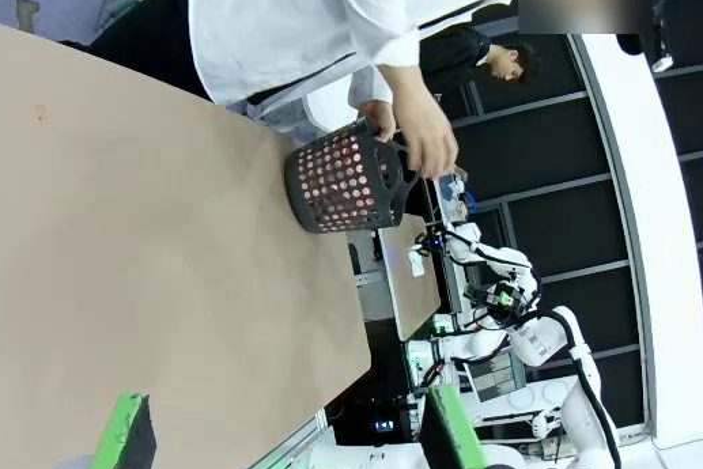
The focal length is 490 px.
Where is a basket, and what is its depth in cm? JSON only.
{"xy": [347, 178], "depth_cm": 94.6}
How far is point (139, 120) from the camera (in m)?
0.64
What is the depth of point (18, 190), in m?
0.44
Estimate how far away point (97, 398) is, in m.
0.48
